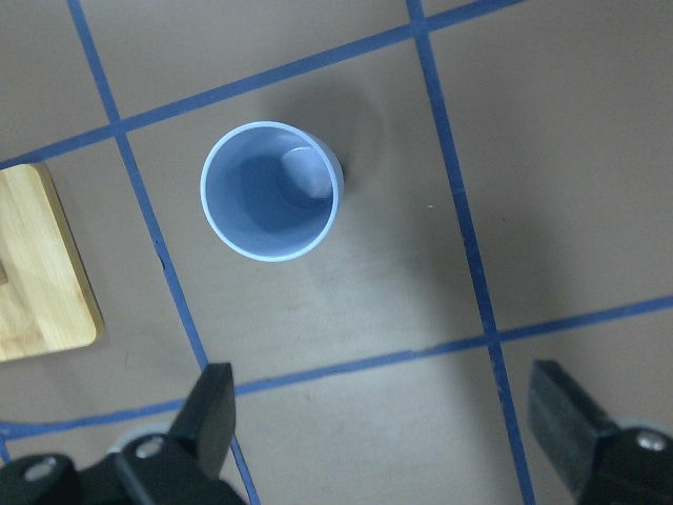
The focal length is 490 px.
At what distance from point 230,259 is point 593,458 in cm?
32.9

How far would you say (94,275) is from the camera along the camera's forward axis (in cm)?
41.5

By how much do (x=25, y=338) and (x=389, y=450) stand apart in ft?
1.080

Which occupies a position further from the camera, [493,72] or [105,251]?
[105,251]

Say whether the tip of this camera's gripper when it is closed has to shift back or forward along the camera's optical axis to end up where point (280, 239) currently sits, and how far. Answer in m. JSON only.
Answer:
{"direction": "forward", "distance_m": 0.162}

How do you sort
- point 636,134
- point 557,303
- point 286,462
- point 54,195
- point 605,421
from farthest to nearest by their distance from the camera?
point 286,462, point 54,195, point 557,303, point 636,134, point 605,421

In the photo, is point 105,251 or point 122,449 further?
point 105,251

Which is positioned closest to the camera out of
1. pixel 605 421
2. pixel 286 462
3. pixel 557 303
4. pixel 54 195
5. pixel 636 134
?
pixel 605 421

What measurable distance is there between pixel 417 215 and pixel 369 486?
245 millimetres

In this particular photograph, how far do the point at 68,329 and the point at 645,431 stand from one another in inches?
17.20

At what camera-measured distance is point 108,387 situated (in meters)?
0.440

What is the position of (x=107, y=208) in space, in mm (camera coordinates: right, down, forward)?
(-192, -34, 398)

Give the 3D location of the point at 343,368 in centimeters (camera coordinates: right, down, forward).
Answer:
(-0.1, 9.8, 40.8)

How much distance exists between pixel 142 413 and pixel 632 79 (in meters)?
0.472

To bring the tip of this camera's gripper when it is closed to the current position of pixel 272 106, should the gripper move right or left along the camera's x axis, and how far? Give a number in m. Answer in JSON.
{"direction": "left", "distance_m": 0.065}

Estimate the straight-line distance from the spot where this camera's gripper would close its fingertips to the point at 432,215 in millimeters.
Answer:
226

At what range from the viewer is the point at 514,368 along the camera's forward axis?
390mm

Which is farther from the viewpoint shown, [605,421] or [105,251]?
[105,251]

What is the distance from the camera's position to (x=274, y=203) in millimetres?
366

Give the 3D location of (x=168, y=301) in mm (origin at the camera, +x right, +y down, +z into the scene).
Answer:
(-148, 43, 412)

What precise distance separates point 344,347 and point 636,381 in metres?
0.229

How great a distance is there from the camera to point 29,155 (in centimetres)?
39.5

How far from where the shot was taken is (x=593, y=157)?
34.5 cm

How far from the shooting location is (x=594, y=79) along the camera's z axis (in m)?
0.333

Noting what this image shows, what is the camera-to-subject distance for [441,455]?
0.417m

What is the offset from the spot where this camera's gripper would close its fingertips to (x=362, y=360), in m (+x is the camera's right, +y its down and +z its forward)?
(0.003, 0.051, 0.245)

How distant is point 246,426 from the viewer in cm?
43.3
